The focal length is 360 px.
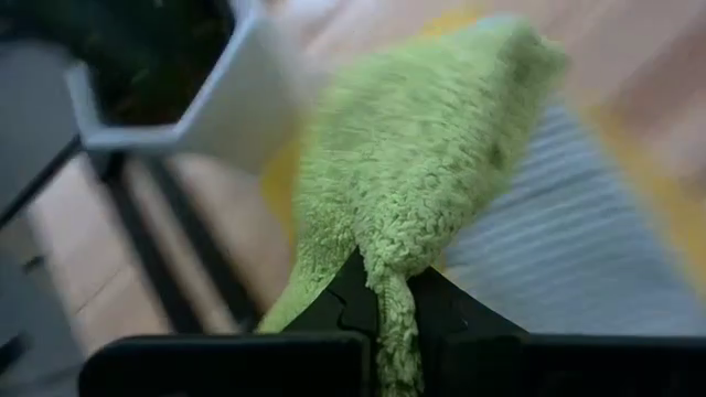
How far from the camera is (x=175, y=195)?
14.03 inches

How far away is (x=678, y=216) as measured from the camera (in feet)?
0.772

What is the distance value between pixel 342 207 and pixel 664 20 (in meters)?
0.303

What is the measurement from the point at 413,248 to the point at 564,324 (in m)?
0.150

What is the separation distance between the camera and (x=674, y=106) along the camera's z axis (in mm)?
248

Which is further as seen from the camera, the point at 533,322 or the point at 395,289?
the point at 533,322

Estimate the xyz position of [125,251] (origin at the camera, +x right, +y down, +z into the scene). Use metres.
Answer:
(-0.236, 0.051, 0.363)

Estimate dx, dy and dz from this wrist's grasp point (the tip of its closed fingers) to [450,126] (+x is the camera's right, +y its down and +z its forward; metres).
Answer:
(0.022, -0.045, 0.010)

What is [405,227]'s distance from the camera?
0.093 metres

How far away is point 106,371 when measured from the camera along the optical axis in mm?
34

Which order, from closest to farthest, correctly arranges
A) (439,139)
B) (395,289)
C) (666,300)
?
(395,289)
(439,139)
(666,300)

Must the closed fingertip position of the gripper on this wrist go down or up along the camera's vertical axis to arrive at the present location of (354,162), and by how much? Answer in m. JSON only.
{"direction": "up", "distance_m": 0.033}

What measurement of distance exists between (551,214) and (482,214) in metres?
0.036

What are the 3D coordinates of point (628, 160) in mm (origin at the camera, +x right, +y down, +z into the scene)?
(193, -30, 250)

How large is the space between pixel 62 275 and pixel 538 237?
1.540 feet

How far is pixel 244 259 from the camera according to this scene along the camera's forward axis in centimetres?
31.8

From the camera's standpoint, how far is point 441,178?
105 millimetres

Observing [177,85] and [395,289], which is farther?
[177,85]

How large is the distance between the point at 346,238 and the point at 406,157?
0.033 metres

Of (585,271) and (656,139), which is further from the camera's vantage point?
(656,139)

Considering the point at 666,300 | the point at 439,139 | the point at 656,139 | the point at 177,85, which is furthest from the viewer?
the point at 656,139

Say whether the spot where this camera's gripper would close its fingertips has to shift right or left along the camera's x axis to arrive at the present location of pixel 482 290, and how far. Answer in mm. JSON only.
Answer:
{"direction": "right", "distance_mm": 61}

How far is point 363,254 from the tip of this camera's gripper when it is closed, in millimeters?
18

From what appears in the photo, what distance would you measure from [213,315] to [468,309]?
299mm

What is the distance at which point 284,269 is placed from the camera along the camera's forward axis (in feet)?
0.998

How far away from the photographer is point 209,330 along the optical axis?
31.4 centimetres

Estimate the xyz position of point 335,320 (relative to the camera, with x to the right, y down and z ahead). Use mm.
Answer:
(-3, 20, 61)
